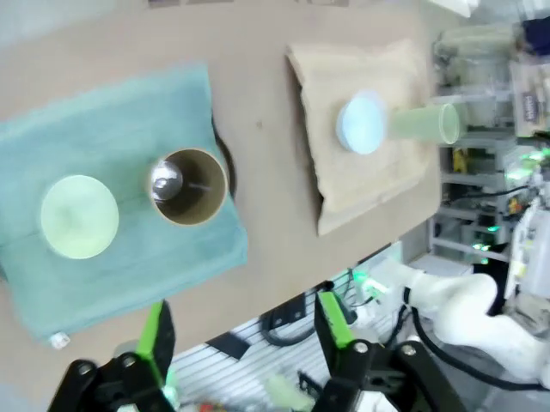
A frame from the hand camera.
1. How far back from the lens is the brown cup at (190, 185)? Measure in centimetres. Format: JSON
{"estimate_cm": 47.1}
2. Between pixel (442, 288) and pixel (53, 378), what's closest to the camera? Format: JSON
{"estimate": "pixel (53, 378)"}
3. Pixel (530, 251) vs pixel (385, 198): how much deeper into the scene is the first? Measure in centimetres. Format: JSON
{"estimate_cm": 91.8}
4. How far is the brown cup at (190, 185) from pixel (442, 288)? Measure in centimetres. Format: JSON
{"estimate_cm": 71.6}
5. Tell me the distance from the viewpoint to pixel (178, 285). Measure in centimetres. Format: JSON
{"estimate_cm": 49.4}
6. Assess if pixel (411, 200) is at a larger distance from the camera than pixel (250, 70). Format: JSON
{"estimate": true}
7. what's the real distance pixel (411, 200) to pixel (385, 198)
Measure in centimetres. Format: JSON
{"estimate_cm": 12.0}
